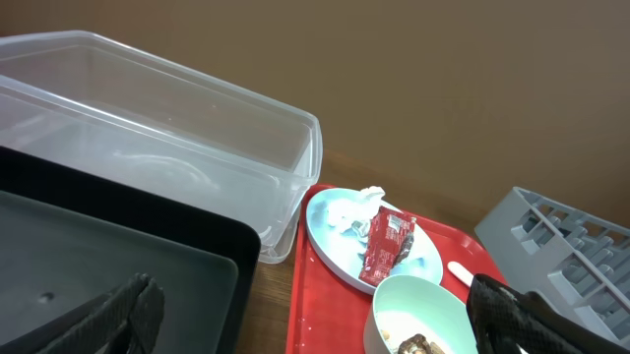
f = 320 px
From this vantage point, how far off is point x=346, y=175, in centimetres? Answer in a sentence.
The distance between the lens and point x=346, y=175 is 56.3cm.
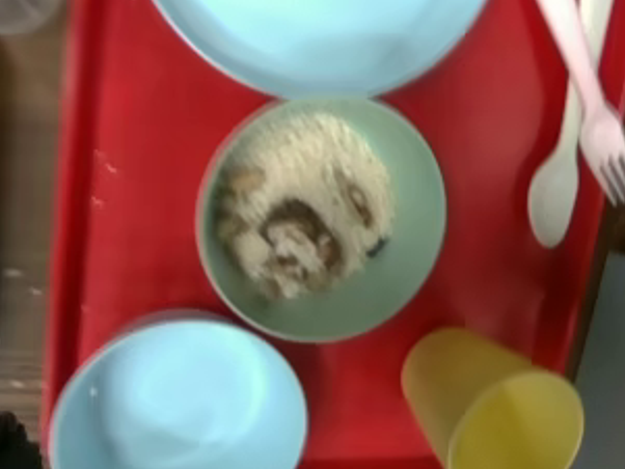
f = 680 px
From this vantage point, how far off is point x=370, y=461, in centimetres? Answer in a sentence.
The distance between the lens and point x=370, y=461 is 41.0cm.
